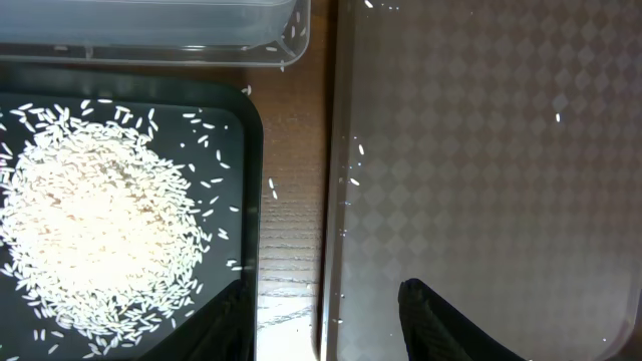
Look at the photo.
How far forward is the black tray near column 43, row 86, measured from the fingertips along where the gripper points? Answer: 10.6 cm
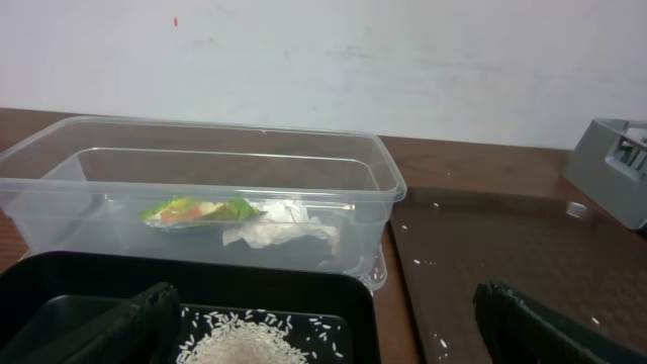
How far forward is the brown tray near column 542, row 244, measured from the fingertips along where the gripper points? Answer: 24.9 cm
